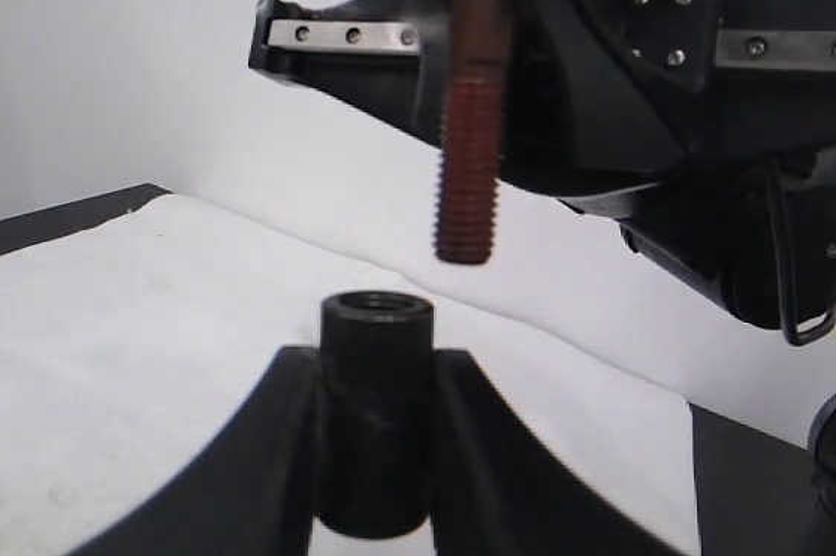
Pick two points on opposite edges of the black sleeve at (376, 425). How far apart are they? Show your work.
Actual size ≈ 3.5 cm
Opposite edges: (376, 538), (378, 290)
Size in the image = √((378 - 376)² + (538 - 290)²) = 248 px
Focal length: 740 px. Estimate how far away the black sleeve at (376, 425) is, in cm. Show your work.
Depth = focal length × actual size / size in the image = 740 × 3.5 / 248 = 10.4 cm
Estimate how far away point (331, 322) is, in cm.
10.8
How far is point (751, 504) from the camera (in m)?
0.57
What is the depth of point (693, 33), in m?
0.14
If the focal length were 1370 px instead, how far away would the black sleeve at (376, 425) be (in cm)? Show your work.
Depth = focal length × actual size / size in the image = 1370 × 3.5 / 248 = 19.3 cm
